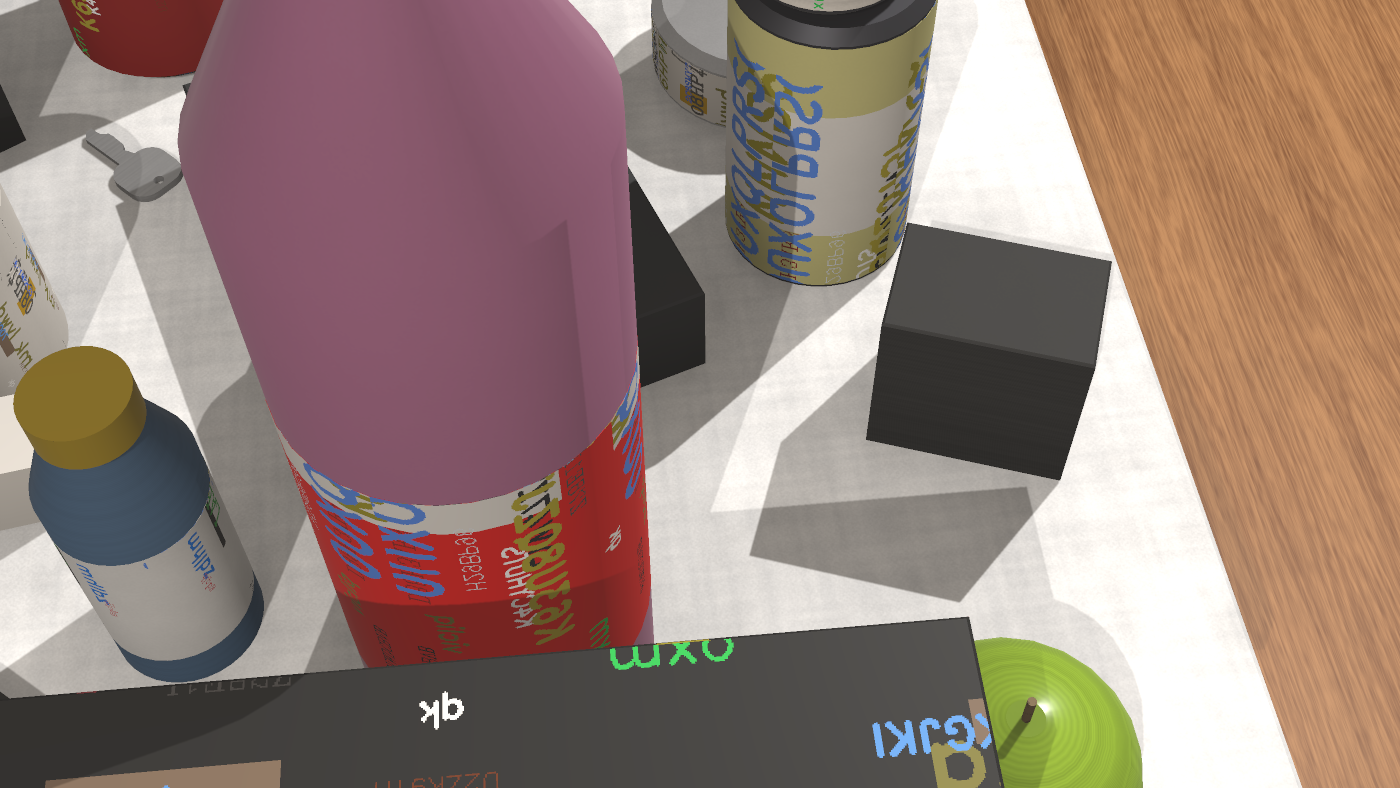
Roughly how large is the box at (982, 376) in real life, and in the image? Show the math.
Physical span ≈ 7.5 cm
Edge pixels: (966, 460), (1008, 242)
Apparent span = √((1008 - 966)² + (460 - 242)²) = 222 px
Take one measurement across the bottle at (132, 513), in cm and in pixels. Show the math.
Physical span ≈ 4.5 cm
Edge pixels: (62, 556), (208, 468)
Apparent span = √((208 - 62)² + (556 - 468)²) = 170 px
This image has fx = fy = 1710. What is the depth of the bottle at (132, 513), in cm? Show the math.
Depth = focal length × physical span / apparent span = 1710 × 4.5 / 170 = 45.3 cm
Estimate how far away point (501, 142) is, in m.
0.309
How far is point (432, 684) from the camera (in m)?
0.341
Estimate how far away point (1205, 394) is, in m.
1.488
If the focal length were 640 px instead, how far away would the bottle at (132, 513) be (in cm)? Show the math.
Depth = focal length × physical span / apparent span = 640 × 4.5 / 170 = 16.9 cm
